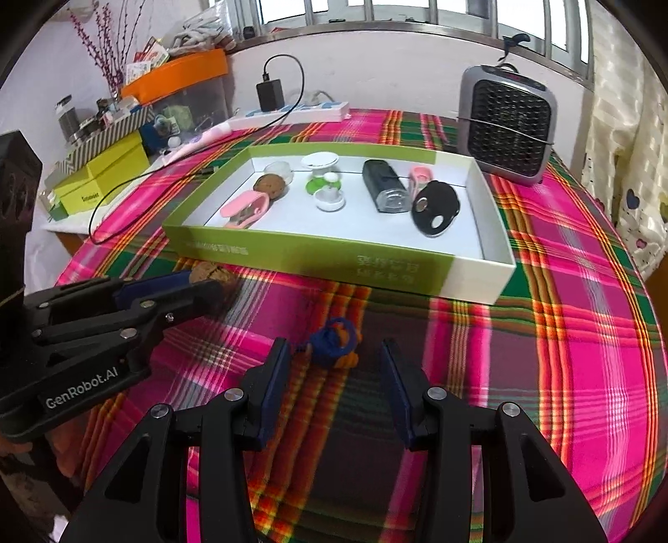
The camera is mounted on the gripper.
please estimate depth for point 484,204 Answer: 6.5 inches
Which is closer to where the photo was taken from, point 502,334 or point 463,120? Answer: point 502,334
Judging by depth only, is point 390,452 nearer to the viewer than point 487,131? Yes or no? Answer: yes
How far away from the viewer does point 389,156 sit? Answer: 8.7 inches
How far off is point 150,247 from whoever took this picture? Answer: 8.3 inches
